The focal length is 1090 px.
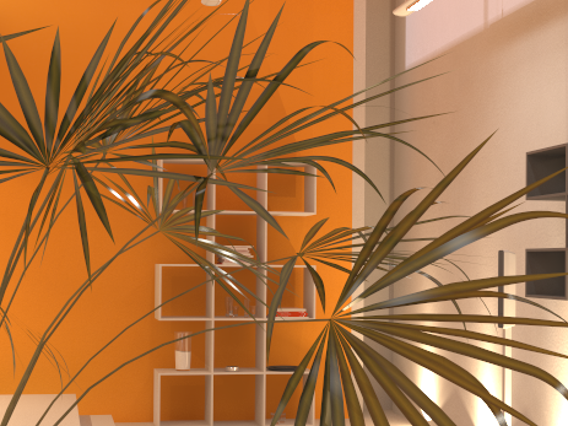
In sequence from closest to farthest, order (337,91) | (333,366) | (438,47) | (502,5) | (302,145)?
(333,366) < (302,145) < (502,5) < (438,47) < (337,91)

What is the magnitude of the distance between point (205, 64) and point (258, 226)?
133cm

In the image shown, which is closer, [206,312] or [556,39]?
[556,39]

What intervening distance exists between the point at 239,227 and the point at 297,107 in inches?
41.8

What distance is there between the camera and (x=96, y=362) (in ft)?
27.0

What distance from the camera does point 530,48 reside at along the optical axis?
654cm

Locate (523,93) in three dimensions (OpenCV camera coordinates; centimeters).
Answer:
(144, -72, 663)

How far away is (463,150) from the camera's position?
24.9 feet

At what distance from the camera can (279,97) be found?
862 cm

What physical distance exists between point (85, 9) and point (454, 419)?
162 inches

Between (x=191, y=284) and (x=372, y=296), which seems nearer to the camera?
(x=191, y=284)

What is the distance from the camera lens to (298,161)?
3.02 meters

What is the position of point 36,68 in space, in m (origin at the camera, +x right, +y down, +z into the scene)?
(-1.88, -1.10, 8.24)

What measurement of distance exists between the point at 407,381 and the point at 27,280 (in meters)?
6.30

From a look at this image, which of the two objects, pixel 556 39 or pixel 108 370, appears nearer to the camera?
pixel 556 39

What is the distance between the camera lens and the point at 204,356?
27.6 feet

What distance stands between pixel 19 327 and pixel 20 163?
6.04 metres

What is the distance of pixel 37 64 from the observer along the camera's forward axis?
824 cm

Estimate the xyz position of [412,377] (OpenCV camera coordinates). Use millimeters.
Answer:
(1010, 1291, 8524)

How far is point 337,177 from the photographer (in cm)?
869

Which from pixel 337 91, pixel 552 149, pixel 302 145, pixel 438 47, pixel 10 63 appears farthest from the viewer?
pixel 337 91

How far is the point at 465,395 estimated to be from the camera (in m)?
7.43

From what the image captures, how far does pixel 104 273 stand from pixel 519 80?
3466 millimetres
